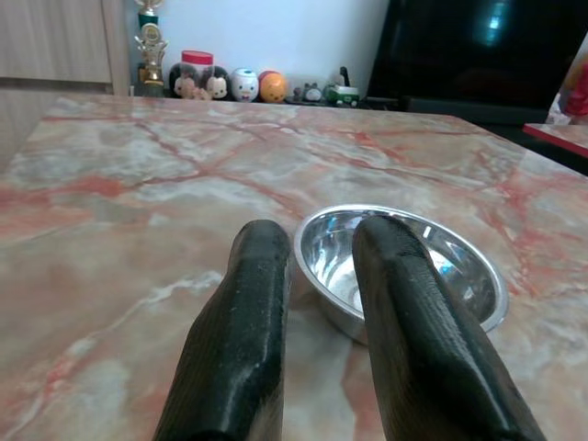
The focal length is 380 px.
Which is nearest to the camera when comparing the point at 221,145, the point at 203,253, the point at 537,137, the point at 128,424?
the point at 128,424

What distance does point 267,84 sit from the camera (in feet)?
4.46

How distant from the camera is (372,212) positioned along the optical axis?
317mm

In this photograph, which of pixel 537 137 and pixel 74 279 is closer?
pixel 74 279

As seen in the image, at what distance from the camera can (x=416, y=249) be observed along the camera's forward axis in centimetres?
8.0

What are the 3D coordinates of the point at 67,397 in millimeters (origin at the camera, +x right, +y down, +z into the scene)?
(-120, 93, 195)

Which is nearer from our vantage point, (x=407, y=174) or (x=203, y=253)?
(x=203, y=253)

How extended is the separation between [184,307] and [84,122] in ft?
1.38

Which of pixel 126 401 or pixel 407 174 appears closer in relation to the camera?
pixel 126 401

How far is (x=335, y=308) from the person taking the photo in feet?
0.78

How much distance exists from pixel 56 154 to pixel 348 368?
0.42 m

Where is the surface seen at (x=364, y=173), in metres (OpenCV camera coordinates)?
(0.094, -0.065, 0.518)

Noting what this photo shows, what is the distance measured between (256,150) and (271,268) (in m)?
0.48

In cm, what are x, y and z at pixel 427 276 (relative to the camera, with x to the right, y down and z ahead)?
(2.4, 1.0, 6.9)

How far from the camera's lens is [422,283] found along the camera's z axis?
2.64 inches

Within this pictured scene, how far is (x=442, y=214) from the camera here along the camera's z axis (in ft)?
1.45

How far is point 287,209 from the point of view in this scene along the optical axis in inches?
15.75

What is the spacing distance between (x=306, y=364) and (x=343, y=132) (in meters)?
0.51

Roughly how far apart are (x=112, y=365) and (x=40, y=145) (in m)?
0.37

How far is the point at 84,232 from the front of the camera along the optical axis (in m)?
0.32

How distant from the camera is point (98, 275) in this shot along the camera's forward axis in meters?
0.28

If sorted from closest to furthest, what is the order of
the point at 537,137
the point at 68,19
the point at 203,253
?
1. the point at 203,253
2. the point at 68,19
3. the point at 537,137

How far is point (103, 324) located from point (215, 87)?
46.16 inches
